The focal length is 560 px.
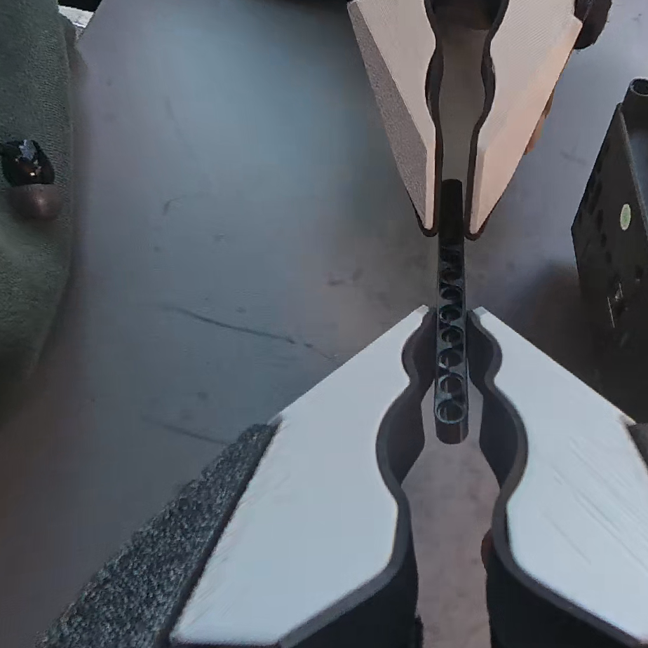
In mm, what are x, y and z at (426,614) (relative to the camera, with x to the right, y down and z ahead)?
(30, 83, 152)

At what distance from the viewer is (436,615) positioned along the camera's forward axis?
5.98 inches

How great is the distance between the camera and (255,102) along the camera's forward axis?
9.51 inches

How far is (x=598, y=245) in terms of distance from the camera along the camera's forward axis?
0.553ft

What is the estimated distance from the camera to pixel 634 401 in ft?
0.447

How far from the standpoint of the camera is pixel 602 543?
6.5 cm

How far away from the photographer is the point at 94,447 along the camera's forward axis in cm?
17.9

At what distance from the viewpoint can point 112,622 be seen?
70 mm

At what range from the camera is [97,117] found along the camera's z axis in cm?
23.6

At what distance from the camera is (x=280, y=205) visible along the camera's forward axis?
219 mm

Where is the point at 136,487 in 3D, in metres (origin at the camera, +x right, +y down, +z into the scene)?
(-0.049, 0.047, 0.173)
